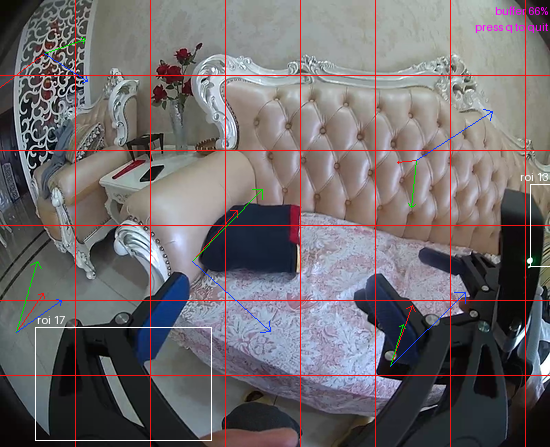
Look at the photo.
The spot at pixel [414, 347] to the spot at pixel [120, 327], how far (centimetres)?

11.8

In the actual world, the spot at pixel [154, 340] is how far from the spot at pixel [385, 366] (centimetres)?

11.2

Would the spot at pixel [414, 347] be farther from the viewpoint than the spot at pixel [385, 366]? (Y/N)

N

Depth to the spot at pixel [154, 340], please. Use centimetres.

7.3

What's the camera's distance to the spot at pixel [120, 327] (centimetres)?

6.1

